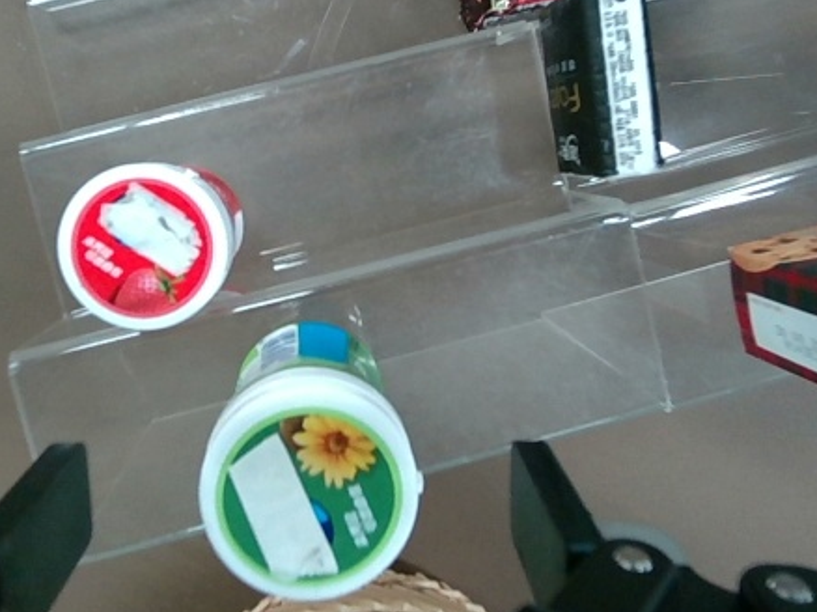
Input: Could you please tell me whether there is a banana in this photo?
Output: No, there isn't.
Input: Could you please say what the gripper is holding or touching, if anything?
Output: The gripper does not appear to be holding or touching anything.
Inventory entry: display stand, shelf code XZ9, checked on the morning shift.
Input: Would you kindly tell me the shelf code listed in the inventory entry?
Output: XZ9
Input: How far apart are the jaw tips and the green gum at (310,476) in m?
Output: 0.023 meters
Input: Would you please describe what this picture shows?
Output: Two white-lidded containers, one with a red label and one with a green label, sit on clear tiered shelves along with a black package and a dark red box, with black gripper fingers in the foreground.
